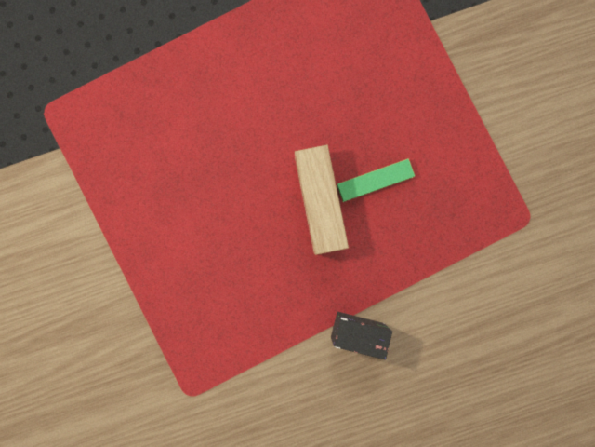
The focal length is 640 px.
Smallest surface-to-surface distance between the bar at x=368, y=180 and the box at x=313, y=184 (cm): 0.6
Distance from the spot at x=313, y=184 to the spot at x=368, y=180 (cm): 8.1
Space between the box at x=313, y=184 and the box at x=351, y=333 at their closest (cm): 7.1
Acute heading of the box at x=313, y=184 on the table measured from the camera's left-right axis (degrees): 79
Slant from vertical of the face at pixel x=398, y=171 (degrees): 90
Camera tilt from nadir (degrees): 2
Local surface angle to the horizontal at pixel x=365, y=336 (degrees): 0
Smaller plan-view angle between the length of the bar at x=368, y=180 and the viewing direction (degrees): 70
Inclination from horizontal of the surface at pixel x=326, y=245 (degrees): 0
